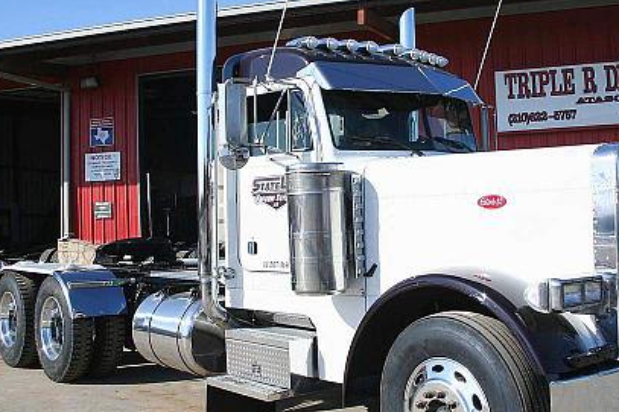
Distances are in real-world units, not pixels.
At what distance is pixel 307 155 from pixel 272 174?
0.38 meters

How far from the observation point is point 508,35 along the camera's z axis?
1490 centimetres

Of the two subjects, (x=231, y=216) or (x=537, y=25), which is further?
(x=537, y=25)

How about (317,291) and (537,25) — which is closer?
(317,291)

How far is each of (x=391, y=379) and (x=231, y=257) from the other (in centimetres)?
204

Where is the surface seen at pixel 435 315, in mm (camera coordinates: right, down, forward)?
(675, 584, 4459)

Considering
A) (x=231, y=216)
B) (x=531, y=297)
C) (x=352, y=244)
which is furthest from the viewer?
(x=231, y=216)

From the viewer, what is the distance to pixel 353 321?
17.3 feet

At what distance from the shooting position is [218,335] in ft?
21.8

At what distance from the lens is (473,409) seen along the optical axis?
4.18 m

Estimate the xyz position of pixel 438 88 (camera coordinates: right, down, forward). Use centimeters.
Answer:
(96, -87, 616)

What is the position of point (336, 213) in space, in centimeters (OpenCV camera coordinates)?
(17, 5, 518)

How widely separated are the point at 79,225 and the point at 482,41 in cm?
958

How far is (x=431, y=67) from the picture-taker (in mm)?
6466

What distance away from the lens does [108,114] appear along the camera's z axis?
1822 cm

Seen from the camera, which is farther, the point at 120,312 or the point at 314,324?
the point at 120,312

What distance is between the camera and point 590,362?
13.5ft

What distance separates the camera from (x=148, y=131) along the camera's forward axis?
19570 mm

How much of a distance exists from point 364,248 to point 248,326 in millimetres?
1555

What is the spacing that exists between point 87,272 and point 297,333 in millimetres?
3659

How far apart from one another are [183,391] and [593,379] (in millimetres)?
4856

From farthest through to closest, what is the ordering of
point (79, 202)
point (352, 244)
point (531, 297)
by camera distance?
point (79, 202)
point (352, 244)
point (531, 297)

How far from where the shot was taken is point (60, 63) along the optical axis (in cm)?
1873
